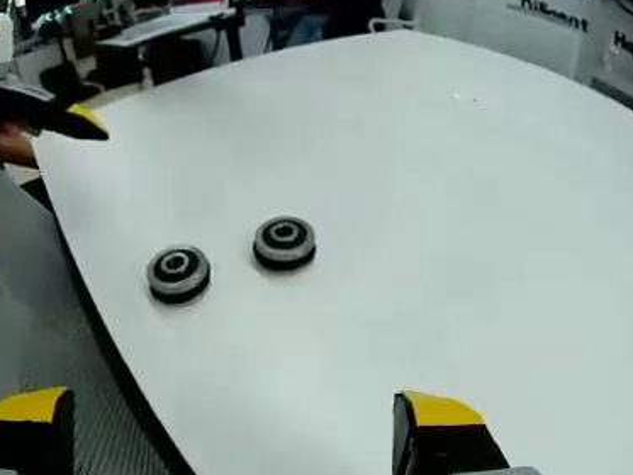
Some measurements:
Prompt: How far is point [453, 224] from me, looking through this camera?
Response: Close to 28.9 centimeters.

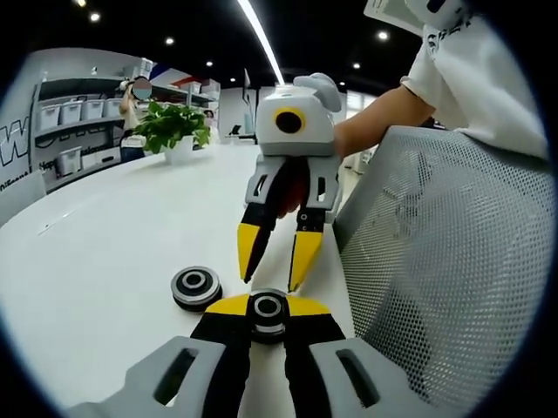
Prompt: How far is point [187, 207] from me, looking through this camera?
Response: Close to 31.1 centimeters.

